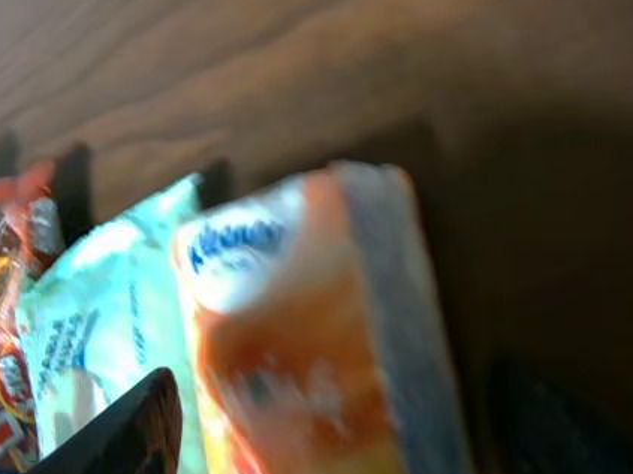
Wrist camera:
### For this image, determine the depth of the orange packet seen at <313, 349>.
Its depth is about 89 millimetres.

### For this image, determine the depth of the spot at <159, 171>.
Its depth is about 162 millimetres.

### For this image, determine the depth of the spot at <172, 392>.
Its depth is about 96 millimetres.

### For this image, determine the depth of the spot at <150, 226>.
Its depth is about 134 millimetres.

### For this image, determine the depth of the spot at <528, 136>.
Its depth is about 98 millimetres.

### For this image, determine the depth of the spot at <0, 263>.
Its depth is about 169 millimetres.

